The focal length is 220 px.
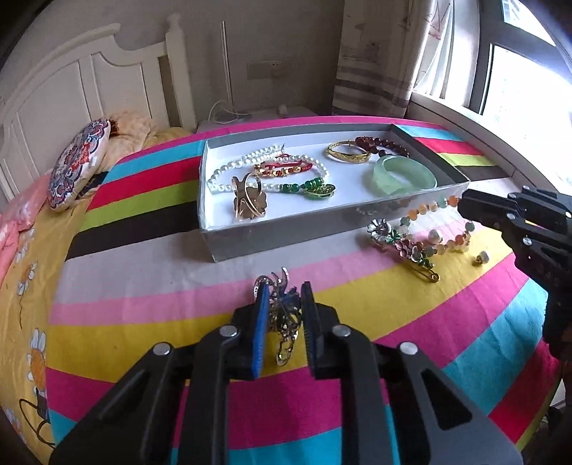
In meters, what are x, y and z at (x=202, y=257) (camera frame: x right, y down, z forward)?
(-0.067, 0.018, 0.168)

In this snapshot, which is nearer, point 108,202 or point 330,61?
point 108,202

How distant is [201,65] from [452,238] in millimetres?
1048

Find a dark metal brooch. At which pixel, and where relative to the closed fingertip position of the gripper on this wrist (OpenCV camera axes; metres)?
(282,322), offset (-0.001, 0.013, -0.016)

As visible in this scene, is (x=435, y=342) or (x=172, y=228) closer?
(x=435, y=342)

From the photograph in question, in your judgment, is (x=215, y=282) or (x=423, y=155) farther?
(x=423, y=155)

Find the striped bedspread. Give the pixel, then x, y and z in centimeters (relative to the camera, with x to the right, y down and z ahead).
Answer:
(358,308), at (4.9, 4.9, 13.7)

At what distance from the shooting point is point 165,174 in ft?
0.861

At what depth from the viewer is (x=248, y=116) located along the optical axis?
33.17 inches

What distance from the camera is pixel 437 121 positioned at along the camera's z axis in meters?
0.477

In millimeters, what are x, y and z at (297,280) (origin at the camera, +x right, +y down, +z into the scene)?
(9, 32, 153)

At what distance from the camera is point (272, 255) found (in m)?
0.168

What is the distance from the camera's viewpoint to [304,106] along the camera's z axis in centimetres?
97.5

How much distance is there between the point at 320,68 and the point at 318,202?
3.355ft

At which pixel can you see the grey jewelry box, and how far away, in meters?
[272,243], 0.166 meters

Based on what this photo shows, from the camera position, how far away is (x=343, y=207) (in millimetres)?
158

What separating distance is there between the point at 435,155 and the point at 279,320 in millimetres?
286

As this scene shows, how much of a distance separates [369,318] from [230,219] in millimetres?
139

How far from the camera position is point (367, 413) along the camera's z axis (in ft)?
0.130

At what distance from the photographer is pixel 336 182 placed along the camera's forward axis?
0.228 meters
